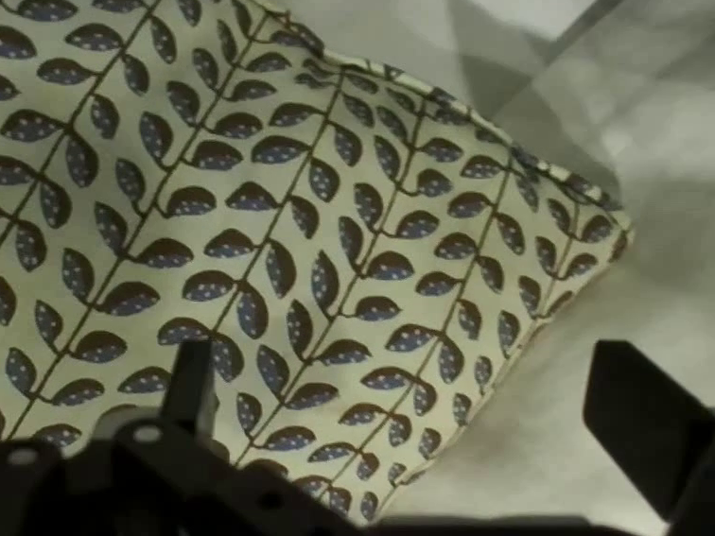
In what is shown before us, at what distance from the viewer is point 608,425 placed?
0.512 ft

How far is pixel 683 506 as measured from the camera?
9.6 centimetres

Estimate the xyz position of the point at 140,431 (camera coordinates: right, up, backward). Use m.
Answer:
(-0.036, -0.027, -0.110)

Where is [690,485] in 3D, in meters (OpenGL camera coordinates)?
(0.045, -0.030, -0.101)

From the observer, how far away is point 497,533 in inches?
3.79

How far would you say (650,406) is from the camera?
14.1 centimetres

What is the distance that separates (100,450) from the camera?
0.366 ft

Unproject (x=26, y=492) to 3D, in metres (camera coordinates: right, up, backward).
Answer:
(-0.046, -0.032, -0.092)

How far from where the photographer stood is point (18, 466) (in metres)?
0.097

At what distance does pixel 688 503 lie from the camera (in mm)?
96

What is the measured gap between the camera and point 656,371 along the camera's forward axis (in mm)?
144

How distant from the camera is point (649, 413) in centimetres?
14.1
